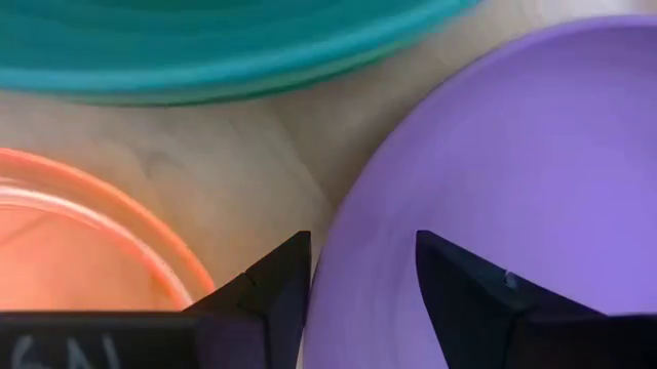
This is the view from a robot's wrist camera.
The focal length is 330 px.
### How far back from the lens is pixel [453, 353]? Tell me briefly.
Close to 8.1 cm.

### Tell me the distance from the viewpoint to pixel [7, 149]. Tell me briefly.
Around 10.2 cm.

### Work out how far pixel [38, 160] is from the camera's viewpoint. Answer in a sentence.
It's roughly 10.3 cm from the lens.

